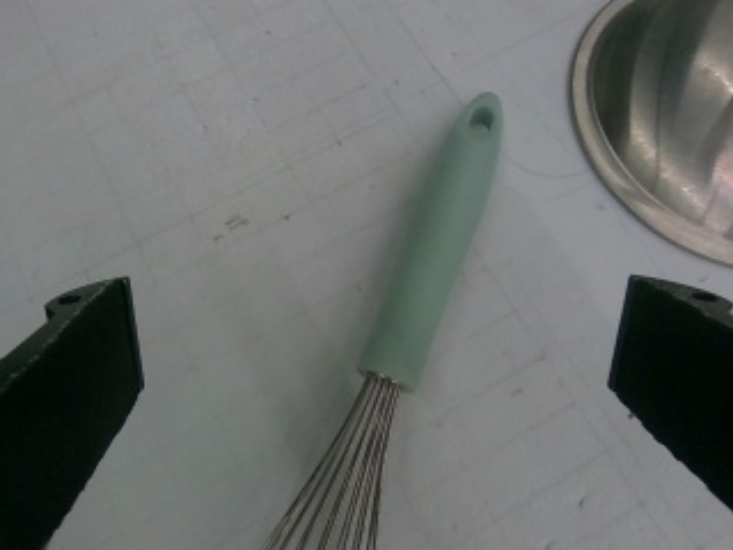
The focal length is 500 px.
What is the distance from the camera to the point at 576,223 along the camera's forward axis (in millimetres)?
206

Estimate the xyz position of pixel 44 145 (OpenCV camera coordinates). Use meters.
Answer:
(-0.141, -0.057, 0.205)

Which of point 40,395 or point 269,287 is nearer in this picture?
point 40,395

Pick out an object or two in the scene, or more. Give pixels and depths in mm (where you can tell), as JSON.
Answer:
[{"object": "wires", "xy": [340, 482]}, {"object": "handle", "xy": [436, 246], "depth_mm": 180}]

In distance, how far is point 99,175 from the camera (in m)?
0.202

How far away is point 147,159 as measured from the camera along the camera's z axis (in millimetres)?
205

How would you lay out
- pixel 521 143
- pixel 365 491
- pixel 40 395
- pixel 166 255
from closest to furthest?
1. pixel 40 395
2. pixel 365 491
3. pixel 166 255
4. pixel 521 143

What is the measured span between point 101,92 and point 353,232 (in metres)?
0.132

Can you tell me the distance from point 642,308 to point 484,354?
0.104m

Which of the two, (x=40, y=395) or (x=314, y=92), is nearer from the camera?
(x=40, y=395)

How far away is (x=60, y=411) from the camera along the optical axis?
0.213 ft

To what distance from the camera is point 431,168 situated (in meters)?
0.206

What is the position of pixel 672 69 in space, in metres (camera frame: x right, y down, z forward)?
(0.127, -0.086, 0.220)

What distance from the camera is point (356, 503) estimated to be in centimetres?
17.1

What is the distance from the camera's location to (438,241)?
18.0 centimetres

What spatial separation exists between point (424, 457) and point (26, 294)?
166 millimetres

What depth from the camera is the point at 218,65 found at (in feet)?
0.719

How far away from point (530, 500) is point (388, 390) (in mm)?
62
